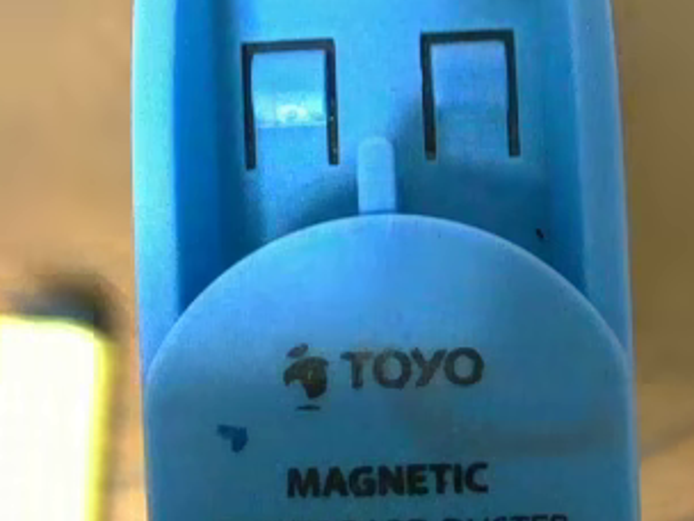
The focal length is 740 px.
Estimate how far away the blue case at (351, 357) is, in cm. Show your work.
Real span ≈ 4.7 cm
Opposite edges: (143, 367), (629, 345)
Apparent span = √((629 - 143)² + (367 - 345)²) = 486 px
Depth = focal length · real span / apparent span = 740 · 4.7 / 486 = 7.2 cm
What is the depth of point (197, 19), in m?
0.081
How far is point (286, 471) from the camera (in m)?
0.069
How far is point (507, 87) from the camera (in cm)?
8.2
